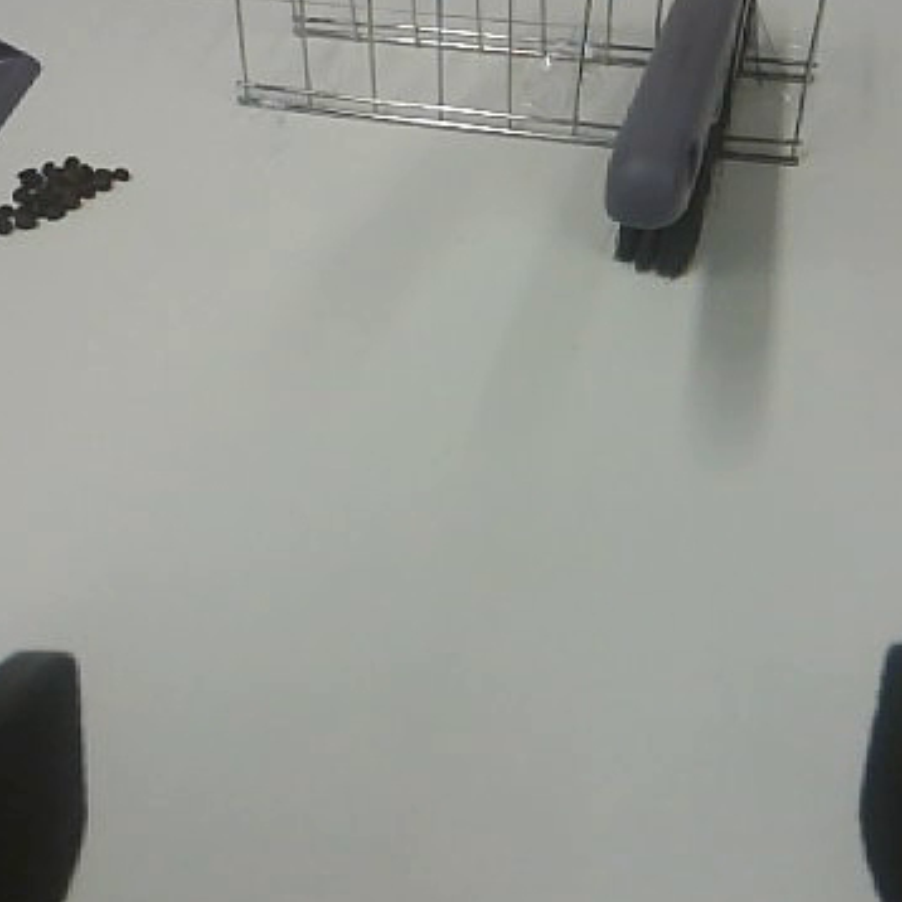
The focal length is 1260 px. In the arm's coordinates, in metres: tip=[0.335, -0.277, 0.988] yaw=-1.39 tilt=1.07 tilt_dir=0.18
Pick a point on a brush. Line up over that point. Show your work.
Brush: pixel (681, 76)
Spot straight below the gripper: below the picture
Error right in the picture ≈ 0.089 m
Error up in the picture ≈ 0.354 m
Picture right, in the arm's axes = (cos(yaw), sin(yaw)) = (cos(-1.39), sin(-1.39)) = (0.180, -0.984)
Picture up, in the arm's axes = (-sin(yaw), cos(yaw)) = (0.984, 0.180)
Move = error right × picture right + error up × picture up = 0.089 × (0.180, -0.984) + 0.354 × (0.984, 0.180) = (0.364, -0.024) m
Target = tip + move = (0.335, -0.277) + (0.364, -0.024) = (0.699, -0.301) m
Length of the move = √(0.364² + (-0.024)²) = 0.365 m
Lined up to begin with (within 0.02 m)? 0.365 ≥ 0.02, so no
